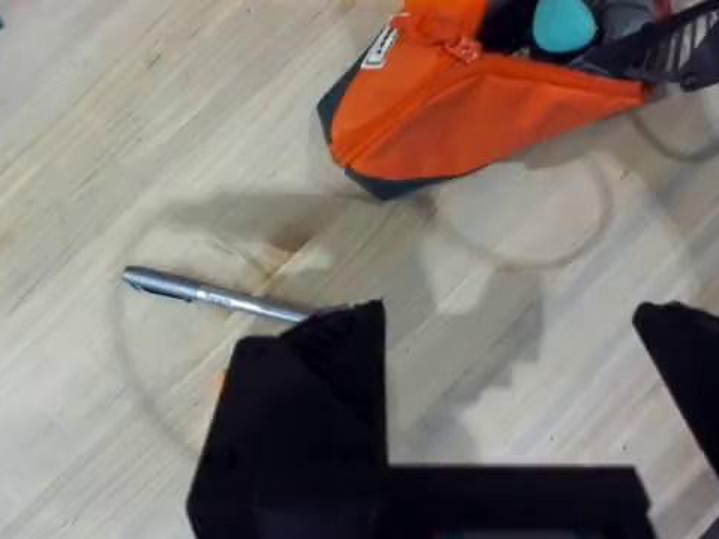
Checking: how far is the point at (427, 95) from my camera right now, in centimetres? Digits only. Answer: 27.7
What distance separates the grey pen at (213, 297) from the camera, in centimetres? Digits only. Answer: 34.4
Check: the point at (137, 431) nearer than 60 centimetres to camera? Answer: yes
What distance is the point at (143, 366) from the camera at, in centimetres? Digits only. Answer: 34.8
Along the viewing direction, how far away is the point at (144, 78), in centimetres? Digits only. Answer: 34.7
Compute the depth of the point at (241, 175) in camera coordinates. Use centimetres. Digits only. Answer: 35.4
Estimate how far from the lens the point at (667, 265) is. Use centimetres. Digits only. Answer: 38.7
